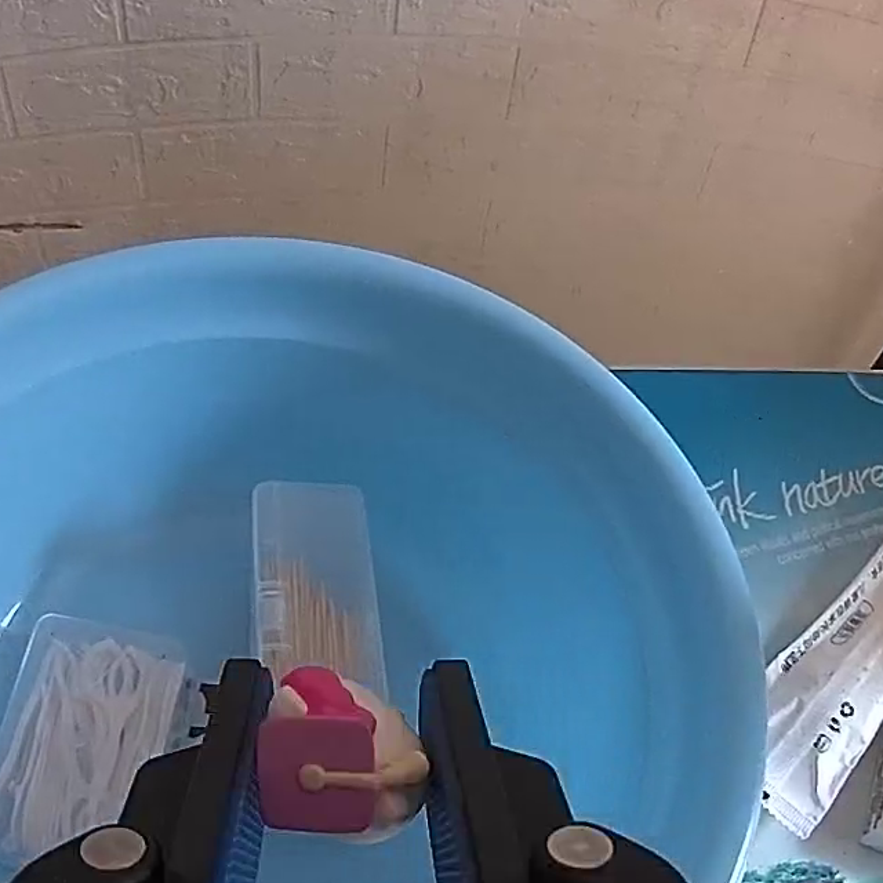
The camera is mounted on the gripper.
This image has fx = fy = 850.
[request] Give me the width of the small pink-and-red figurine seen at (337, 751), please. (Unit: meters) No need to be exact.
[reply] The small pink-and-red figurine seen at (337, 751): about 0.02 meters.
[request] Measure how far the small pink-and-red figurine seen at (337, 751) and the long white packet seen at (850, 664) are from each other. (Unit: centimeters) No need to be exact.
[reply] About 24 centimeters.
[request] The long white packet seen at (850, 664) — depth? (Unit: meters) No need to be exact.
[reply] 0.26 meters from the camera.
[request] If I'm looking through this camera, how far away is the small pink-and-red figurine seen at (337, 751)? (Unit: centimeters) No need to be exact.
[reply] 10 centimeters or so.
